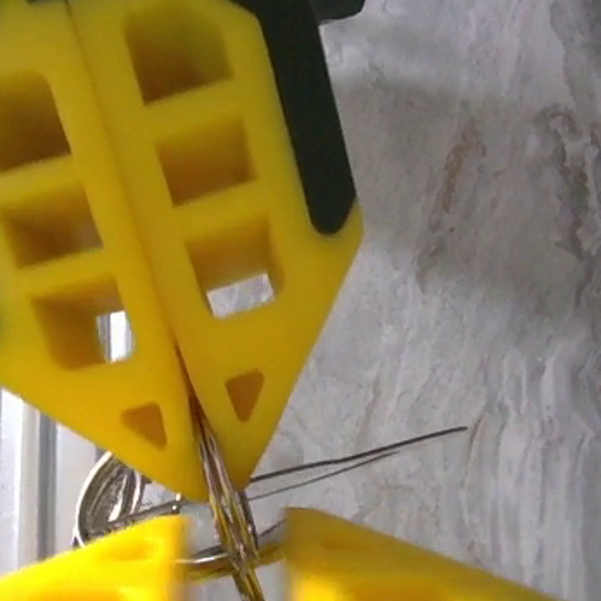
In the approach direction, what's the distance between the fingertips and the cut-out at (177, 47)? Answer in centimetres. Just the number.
1.2
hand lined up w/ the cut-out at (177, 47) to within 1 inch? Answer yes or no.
no
